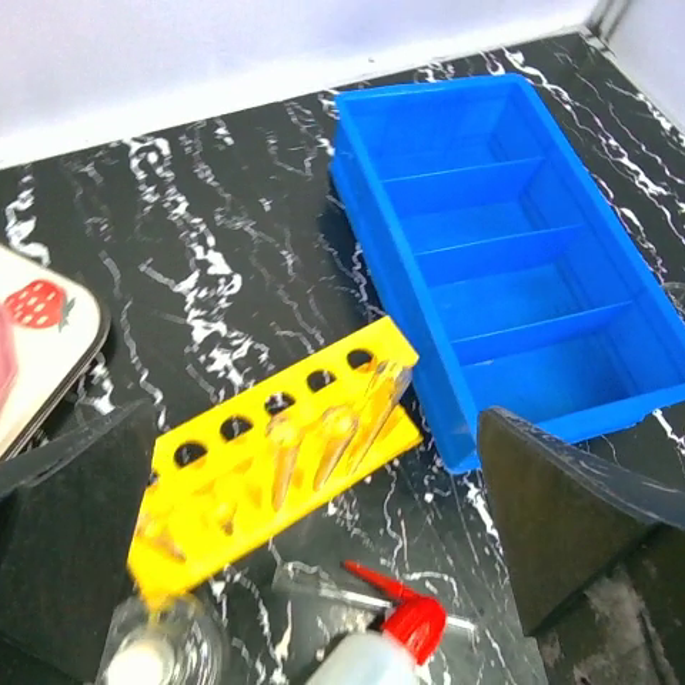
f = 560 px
[request] Which side should I shove the yellow tube rack near 210,513 from, left or right, so it slides out of the frame across the more distant side edge?
[reply] Left
[request] As a diptych made by cutting this image in two, which panel omits the part of the yellow tube rack near 210,513, left or right?
[reply] Right
[request] To tap the test tube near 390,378 on the edge nearest to the gripper, which edge should the gripper aim for, right or left as seen by the camera?
[reply] Left
